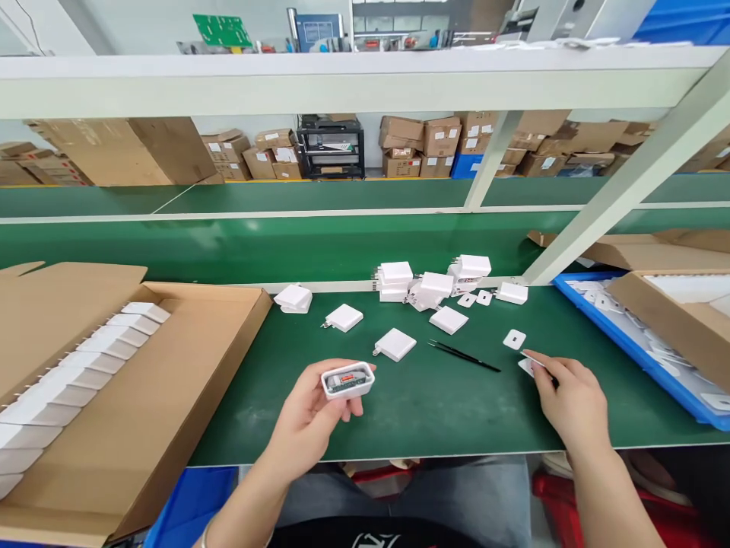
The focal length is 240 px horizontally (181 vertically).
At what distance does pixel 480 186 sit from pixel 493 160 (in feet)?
0.317

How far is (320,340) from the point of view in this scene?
44.5 cm

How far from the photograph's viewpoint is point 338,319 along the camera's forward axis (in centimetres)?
45.5

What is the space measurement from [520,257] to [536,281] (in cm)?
23.0

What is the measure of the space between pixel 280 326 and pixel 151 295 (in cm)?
28.6

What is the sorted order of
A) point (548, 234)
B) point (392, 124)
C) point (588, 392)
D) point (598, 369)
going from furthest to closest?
point (392, 124), point (548, 234), point (598, 369), point (588, 392)

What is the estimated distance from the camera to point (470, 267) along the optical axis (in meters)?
0.454

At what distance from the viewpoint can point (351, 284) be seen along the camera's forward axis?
0.541 m

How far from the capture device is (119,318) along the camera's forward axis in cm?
43.3

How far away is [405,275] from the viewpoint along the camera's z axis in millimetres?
436

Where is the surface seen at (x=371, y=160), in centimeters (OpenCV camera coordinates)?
(8.1, -193.7, 314.3)

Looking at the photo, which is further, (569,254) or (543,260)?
(543,260)

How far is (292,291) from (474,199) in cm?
71.0

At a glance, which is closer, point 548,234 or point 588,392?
point 588,392

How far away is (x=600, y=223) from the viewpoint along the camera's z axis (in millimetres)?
389

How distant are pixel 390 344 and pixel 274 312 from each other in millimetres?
251

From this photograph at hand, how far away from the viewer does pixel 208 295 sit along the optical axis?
482 mm

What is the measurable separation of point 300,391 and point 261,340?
0.236 meters

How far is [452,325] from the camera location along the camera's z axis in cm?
44.3

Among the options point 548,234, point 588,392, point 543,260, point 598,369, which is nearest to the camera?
point 588,392

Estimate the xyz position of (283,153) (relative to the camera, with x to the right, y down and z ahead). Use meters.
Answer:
(-0.934, -1.834, 2.798)

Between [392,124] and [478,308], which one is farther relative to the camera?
[392,124]

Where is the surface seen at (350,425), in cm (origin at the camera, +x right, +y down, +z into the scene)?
(-2.1, 28.3, 33.8)
